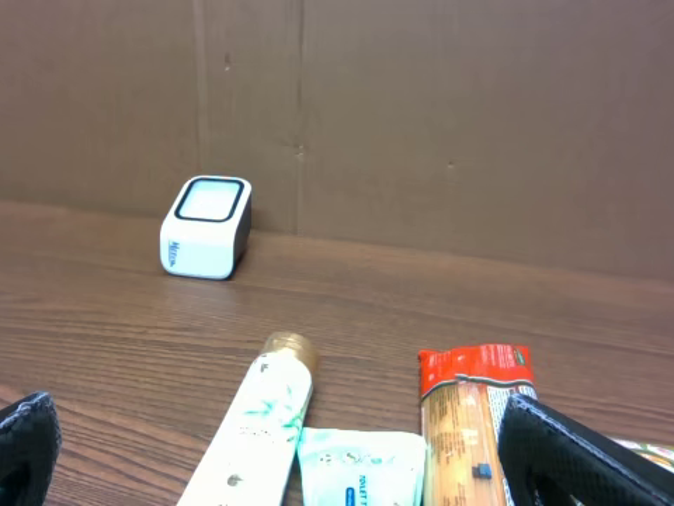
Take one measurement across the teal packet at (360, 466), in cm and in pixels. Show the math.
Actual size ≈ 7.4 cm
Endpoints: (301, 466), (423, 466)
Size in the image = 423 − 301 = 122 px
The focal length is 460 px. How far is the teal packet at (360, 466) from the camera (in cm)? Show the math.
Distance from the camera = focal length × actual size ÷ size in the image = 460 × 7.4 ÷ 122 = 27.9 cm
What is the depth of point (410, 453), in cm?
28.2
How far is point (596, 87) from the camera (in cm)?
48.6
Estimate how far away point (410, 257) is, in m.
0.587
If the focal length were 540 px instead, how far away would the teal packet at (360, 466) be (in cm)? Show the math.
Distance from the camera = focal length × actual size ÷ size in the image = 540 × 7.4 ÷ 122 = 32.8 cm
